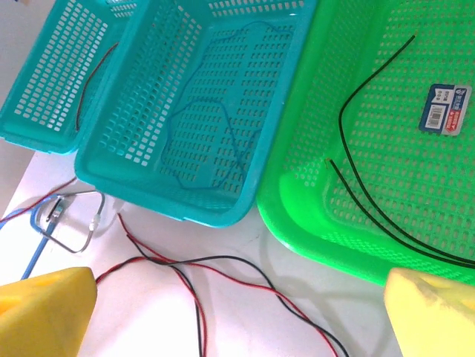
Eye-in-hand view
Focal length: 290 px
Prompt: During a left-to-right gripper sweep in the camera's view, is the printed tag located at (x=447, y=100) reached before or after the gripper's present spot?
Response: After.

Prompt: If the robot grabbed at the view's centre and missed the printed tag located at (x=447, y=100), on which side of the printed tag located at (x=447, y=100) did that attempt land, right or left?
Response: Left.

Prompt: To turn away from the bright green basket located at (x=418, y=174), should the wrist camera pan left or right?
Response: Left.

